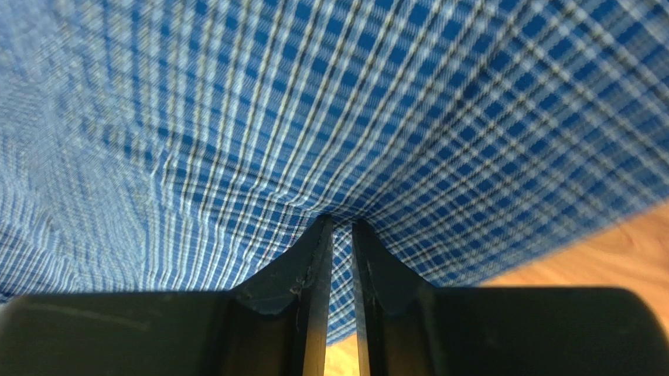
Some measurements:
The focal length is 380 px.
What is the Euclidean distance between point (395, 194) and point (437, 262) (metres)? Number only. 0.029
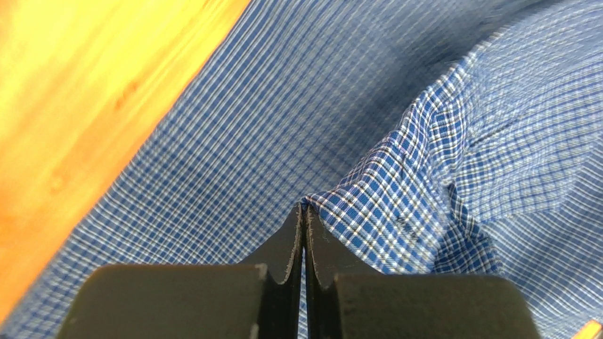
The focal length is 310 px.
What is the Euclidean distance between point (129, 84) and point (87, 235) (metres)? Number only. 0.113
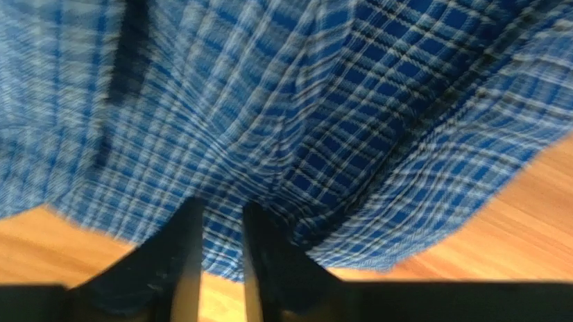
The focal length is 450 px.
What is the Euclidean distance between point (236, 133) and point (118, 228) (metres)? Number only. 0.068
